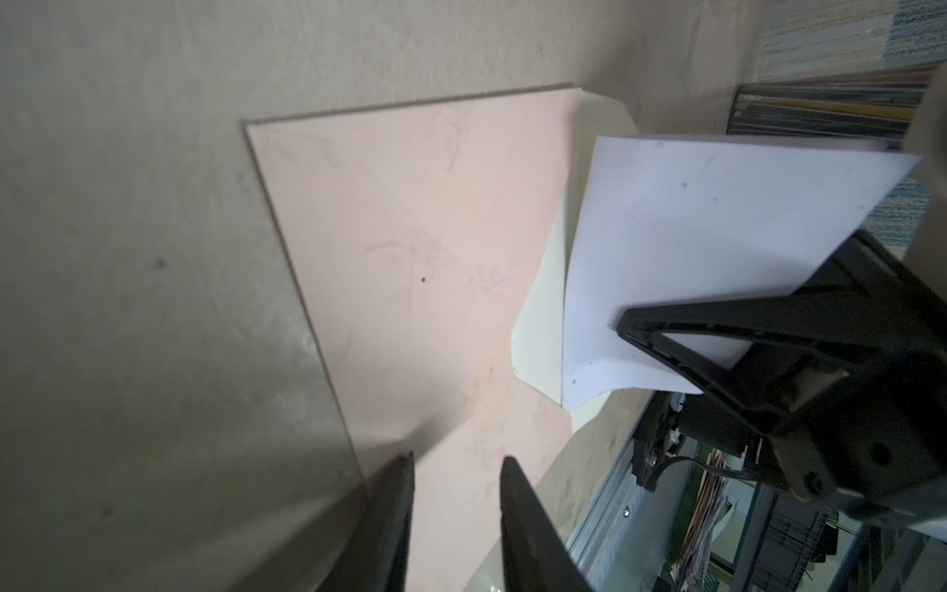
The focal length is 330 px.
The paper at (708,220) lies at roughly 11.8 cm from the camera.
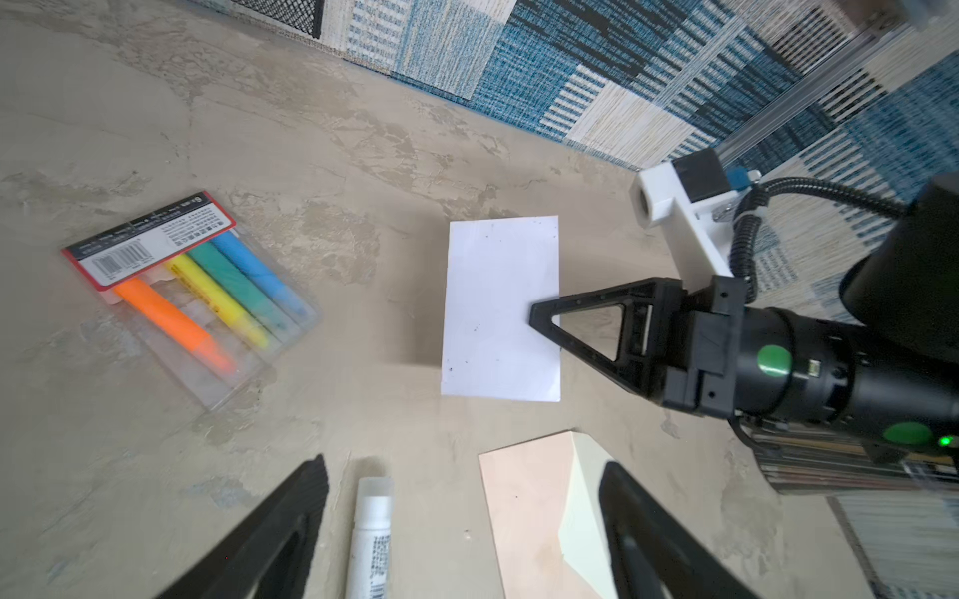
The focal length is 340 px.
The white glue stick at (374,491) lies at roughly 23.0 cm from the camera.
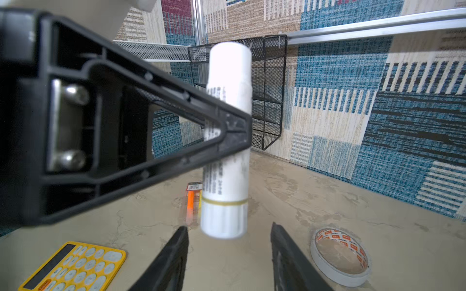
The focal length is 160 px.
The tape roll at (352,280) lies at roughly 26.1 cm from the camera.
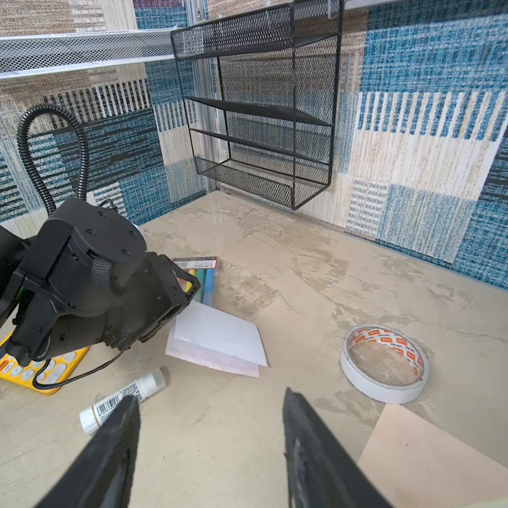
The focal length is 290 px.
The glue stick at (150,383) lies at roughly 35.3 cm from the camera.
